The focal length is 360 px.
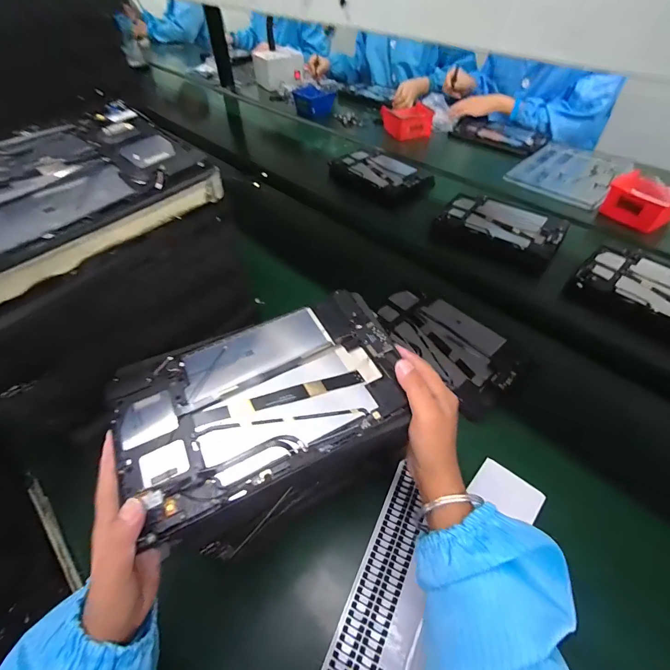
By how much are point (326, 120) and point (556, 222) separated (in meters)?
0.831

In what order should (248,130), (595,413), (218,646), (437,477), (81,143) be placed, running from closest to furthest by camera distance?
(437,477) → (81,143) → (218,646) → (595,413) → (248,130)

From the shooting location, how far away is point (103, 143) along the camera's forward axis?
0.325 metres

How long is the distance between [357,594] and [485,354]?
35.5 centimetres

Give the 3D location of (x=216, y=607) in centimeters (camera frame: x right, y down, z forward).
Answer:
(-13.8, 31.6, 42.3)

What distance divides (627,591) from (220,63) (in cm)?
184.5

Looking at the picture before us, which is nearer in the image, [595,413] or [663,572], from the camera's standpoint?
[663,572]

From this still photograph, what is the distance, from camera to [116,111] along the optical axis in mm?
353

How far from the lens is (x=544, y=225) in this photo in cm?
74.9

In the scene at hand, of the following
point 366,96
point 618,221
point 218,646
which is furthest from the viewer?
point 366,96

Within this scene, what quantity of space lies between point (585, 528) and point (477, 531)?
482mm

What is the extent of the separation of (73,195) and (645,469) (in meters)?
0.786

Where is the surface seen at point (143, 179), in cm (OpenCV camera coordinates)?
(-15.5, -12.6, 29.5)

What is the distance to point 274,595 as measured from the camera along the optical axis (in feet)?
1.444

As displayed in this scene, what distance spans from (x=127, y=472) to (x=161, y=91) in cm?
256.8

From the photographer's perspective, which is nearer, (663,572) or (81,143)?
(81,143)

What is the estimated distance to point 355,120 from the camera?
1.186 m

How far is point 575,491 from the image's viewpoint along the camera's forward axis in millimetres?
623

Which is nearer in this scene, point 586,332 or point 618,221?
point 586,332

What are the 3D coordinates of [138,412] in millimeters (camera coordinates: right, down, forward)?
(-164, 65, 304)

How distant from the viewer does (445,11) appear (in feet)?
0.645

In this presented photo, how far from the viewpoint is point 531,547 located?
9.93 inches

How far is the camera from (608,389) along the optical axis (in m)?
0.633
